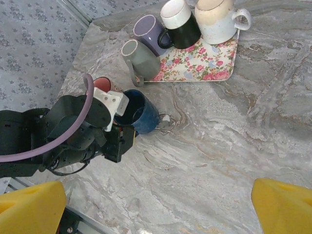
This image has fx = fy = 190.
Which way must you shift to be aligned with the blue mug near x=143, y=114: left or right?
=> left
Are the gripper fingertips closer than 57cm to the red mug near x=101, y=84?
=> yes
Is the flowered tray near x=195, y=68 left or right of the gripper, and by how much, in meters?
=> 0.101m to the right
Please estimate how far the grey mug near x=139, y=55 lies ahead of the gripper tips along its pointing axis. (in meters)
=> 0.441m
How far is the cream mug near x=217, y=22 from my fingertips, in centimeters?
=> 44.0cm
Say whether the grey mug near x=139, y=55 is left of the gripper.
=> yes
